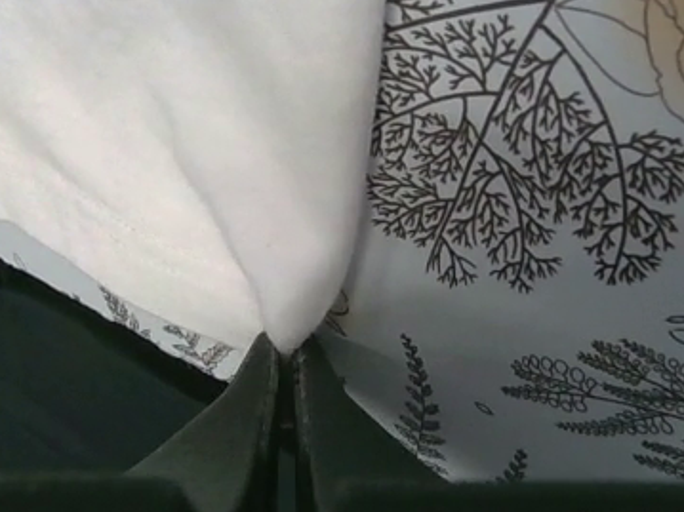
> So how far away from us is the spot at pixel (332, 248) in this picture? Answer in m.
Maybe 0.13 m.
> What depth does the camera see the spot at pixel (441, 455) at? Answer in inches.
6 in from the camera.
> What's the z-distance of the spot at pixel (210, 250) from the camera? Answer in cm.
Roughly 15 cm.
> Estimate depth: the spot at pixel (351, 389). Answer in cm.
Close to 15 cm.
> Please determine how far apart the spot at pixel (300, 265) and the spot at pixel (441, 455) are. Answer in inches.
Looks like 2 in.
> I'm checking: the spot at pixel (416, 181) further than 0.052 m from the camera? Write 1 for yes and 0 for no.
1
